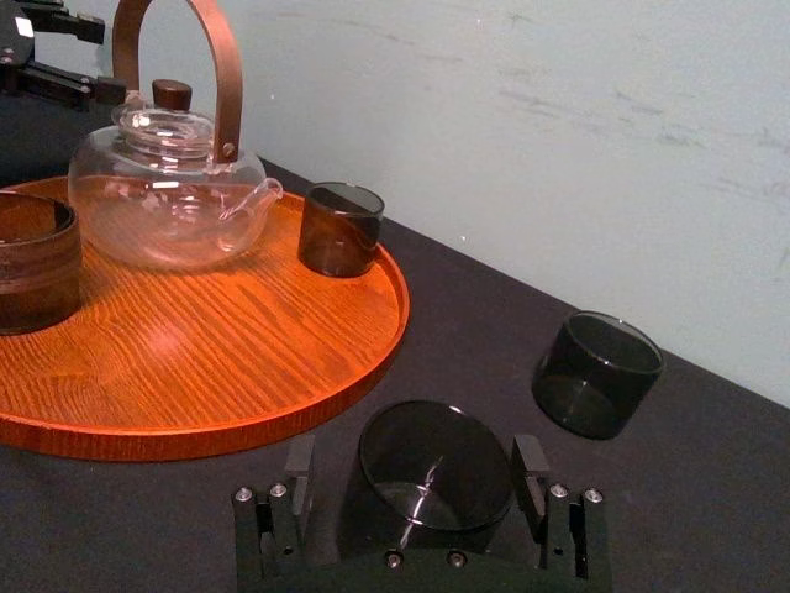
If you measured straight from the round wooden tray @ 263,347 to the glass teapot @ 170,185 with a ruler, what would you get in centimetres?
12.9
